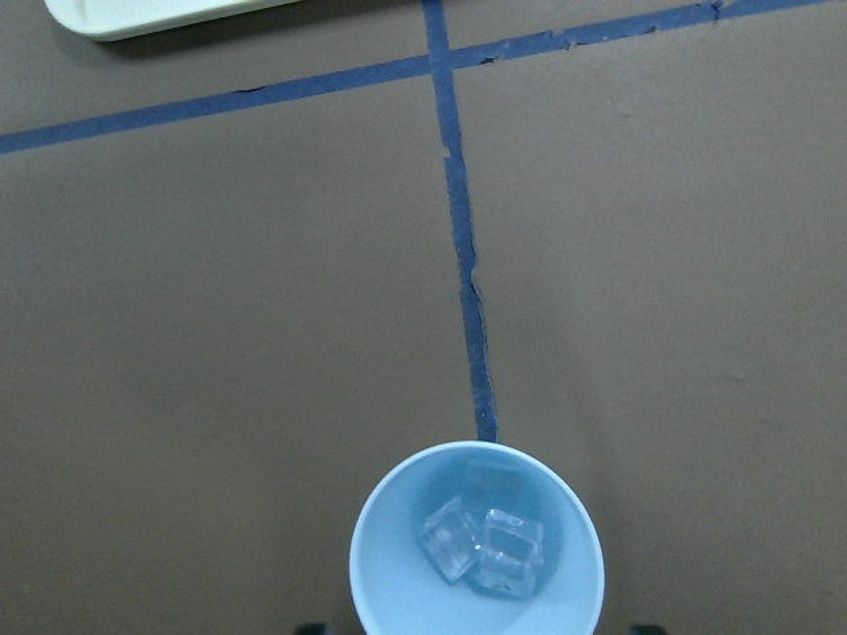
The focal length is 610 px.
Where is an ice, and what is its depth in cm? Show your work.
Pixel: (447, 535)
Endpoints: (434, 512), (470, 566)
Size in pixels = √((470 - 434)² + (566 - 512)²) = 65 px
Real size ≈ 2.6 cm
Depth = focal length × real size / size in pixels = 610 × 2.6 / 65 = 24.4 cm
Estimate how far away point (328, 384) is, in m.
0.283
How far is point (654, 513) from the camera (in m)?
0.259
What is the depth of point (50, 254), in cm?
30.7
